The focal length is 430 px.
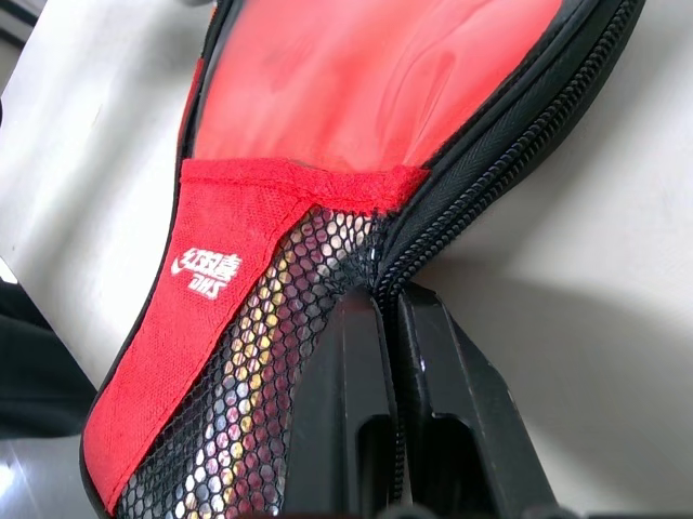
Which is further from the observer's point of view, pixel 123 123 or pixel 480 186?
pixel 123 123

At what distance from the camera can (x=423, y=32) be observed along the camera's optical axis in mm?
110

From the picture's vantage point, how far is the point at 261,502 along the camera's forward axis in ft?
0.30

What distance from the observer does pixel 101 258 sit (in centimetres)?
25.8

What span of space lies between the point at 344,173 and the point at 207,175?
6.1 cm

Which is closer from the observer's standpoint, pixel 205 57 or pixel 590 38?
pixel 590 38

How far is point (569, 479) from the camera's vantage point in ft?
0.28

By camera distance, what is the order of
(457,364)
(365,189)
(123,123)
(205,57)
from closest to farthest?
(457,364) → (365,189) → (205,57) → (123,123)

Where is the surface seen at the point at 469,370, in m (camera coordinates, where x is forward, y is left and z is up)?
(0.067, -0.020, -0.017)

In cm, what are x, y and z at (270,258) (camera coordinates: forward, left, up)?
(11.2, 1.8, 0.0)

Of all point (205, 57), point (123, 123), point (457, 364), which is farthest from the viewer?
point (123, 123)

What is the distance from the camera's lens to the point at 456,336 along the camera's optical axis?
0.07m

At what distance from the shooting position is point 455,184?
0.08m

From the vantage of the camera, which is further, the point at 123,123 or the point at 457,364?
the point at 123,123

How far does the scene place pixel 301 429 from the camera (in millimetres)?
61

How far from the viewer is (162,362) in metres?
0.14

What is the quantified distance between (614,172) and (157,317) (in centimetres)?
14.0

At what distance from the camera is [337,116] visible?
12.8 centimetres

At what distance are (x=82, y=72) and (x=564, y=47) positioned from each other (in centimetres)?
43.3

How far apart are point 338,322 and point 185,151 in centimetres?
13.6

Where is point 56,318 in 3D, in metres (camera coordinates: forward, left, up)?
(0.268, 0.180, -0.037)

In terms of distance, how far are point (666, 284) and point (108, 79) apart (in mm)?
391

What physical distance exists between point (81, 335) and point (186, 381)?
16.1 cm
